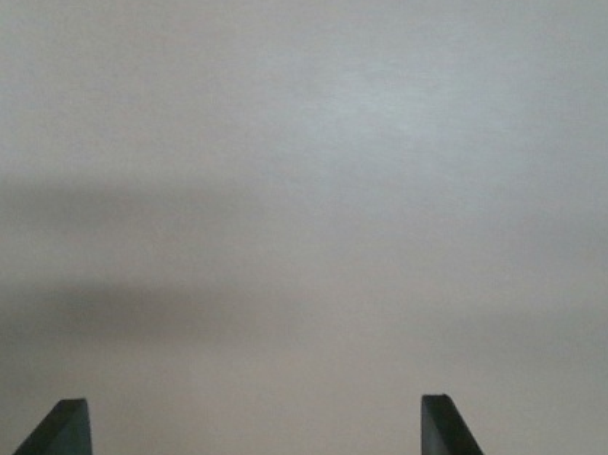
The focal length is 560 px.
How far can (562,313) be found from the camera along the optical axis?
0.433 metres

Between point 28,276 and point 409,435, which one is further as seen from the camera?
point 409,435

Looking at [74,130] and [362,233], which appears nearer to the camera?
[74,130]

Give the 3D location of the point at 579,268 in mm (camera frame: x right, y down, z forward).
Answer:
(208, 30, 428)

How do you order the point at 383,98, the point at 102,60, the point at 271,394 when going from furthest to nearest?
the point at 271,394, the point at 383,98, the point at 102,60

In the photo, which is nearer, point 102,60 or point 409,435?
point 102,60

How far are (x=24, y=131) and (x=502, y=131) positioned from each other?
1.083ft

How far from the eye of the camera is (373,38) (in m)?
0.382

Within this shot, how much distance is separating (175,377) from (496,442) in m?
0.251

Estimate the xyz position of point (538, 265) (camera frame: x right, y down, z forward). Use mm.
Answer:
(175, 28, 424)

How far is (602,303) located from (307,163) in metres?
0.252

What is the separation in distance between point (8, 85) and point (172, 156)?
0.115 meters

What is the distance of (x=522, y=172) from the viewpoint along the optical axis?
410mm

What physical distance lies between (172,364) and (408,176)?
0.214 meters

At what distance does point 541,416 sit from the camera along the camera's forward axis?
1.459 ft

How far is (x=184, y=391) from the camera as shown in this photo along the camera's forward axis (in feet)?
1.339

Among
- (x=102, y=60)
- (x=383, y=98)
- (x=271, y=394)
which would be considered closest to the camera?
(x=102, y=60)

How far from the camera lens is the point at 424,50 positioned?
0.387 meters

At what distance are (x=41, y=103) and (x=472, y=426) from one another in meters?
0.389

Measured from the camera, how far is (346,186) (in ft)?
1.302

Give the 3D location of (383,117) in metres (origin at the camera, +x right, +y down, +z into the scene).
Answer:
(0.055, -0.078, 0.391)

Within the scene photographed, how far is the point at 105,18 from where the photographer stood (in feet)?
1.177

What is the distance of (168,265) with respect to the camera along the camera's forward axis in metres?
0.391
